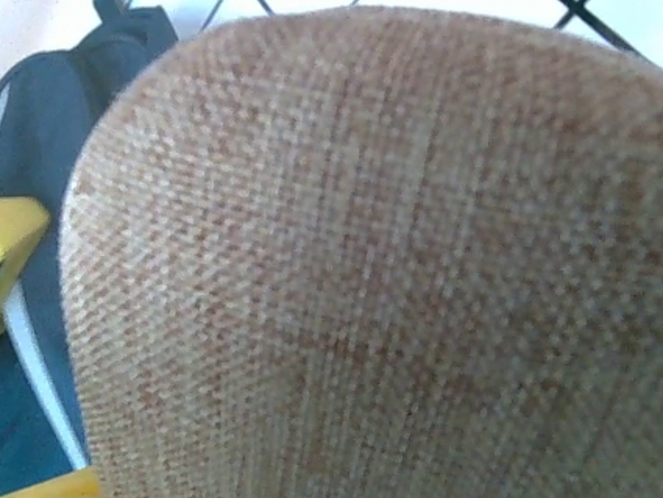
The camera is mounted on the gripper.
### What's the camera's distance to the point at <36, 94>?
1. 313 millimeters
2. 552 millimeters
1

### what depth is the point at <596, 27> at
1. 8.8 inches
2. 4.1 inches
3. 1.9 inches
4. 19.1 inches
1

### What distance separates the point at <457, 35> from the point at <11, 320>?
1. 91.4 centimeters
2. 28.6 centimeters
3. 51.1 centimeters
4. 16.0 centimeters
2

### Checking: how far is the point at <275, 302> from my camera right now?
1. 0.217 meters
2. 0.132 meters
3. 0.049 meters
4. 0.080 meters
3

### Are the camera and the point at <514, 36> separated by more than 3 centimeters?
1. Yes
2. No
1

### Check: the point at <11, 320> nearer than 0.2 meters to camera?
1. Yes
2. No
2

